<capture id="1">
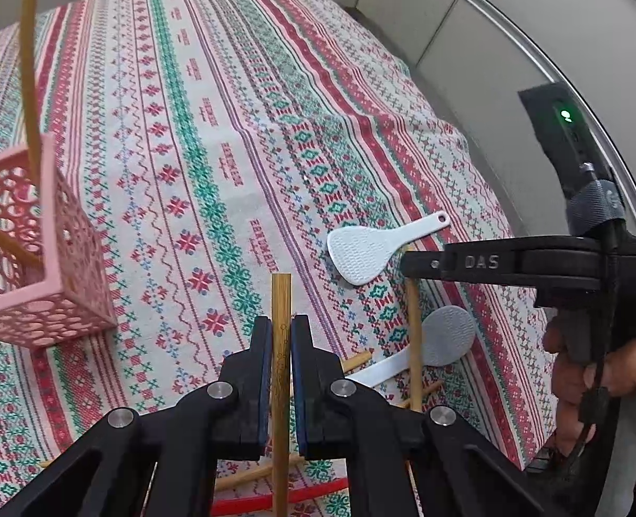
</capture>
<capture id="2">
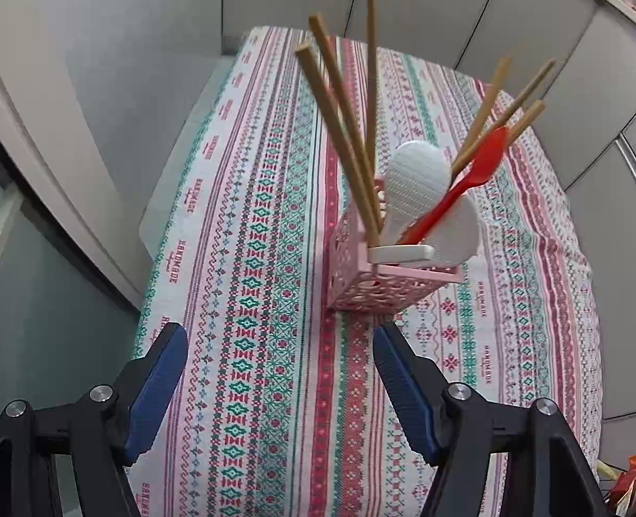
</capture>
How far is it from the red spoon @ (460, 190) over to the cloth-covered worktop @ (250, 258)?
Around 0.184m.
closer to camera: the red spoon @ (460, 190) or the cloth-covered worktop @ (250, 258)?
The red spoon.
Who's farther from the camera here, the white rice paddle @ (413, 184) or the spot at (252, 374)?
The spot at (252, 374).
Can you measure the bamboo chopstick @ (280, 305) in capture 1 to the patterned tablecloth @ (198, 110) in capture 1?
Around 0.222m.
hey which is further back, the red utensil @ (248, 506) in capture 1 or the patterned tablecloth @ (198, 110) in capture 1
The patterned tablecloth.
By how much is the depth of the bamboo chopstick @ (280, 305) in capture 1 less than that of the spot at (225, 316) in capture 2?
0.139m.
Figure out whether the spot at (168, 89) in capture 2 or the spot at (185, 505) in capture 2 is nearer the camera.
The spot at (185, 505) in capture 2.
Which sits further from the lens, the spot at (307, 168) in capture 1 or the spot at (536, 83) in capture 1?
The spot at (536, 83) in capture 1.
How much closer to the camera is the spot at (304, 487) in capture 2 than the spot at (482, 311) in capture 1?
0.053m.
